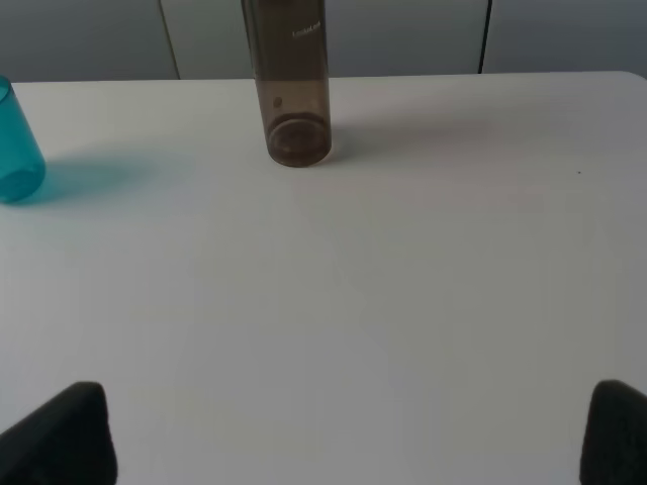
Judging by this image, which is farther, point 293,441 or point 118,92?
point 118,92

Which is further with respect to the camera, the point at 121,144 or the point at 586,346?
the point at 121,144

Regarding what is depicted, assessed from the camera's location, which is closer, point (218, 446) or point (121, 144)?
point (218, 446)

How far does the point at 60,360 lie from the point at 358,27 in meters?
0.54

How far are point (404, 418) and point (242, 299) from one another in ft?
0.49

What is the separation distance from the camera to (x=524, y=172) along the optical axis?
54.3cm

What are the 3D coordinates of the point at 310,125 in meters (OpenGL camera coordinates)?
(-0.013, 0.101, -0.524)

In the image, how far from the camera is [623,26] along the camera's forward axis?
75.7cm

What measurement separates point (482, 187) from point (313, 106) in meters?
0.16

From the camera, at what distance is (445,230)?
1.634ft

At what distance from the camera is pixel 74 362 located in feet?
1.40

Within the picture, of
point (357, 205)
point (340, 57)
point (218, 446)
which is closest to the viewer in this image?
point (218, 446)

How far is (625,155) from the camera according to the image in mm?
552

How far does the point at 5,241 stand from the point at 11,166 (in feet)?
0.21

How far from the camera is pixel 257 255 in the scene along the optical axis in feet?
1.60

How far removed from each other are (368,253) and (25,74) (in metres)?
0.60

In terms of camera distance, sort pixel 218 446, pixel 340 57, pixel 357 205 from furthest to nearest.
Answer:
pixel 340 57 → pixel 357 205 → pixel 218 446

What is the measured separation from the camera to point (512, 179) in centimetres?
53.6

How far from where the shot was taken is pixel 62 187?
54.7 centimetres

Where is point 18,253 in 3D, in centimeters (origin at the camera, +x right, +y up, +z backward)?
(-24.7, -0.7, -49.9)

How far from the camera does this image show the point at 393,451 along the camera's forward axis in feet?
1.21

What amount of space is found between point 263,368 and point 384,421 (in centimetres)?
8.9

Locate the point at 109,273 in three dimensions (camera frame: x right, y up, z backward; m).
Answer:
(-0.167, -0.023, -0.480)
